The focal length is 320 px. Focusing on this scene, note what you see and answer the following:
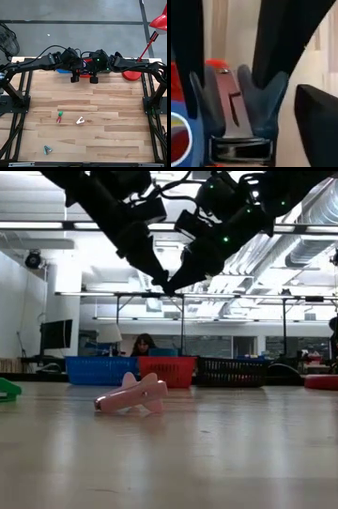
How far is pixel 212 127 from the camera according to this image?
0.316 ft

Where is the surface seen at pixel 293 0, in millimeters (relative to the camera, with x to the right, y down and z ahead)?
(11, -24, 96)

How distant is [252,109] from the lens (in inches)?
4.12

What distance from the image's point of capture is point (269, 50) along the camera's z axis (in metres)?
0.11

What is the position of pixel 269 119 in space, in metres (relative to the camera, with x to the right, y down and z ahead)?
(0.004, 0.010, 0.098)

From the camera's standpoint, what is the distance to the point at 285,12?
0.10 metres

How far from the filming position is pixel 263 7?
122mm

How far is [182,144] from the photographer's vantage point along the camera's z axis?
0.900 ft

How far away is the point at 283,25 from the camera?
10.0cm

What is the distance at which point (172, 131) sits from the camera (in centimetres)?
26.3

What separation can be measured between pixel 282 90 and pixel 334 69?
211mm

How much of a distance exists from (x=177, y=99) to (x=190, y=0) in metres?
0.23

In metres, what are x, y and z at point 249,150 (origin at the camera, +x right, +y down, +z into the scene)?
(-0.002, 0.019, 0.095)

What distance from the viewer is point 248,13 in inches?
13.03

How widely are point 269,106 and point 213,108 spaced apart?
1.7 centimetres
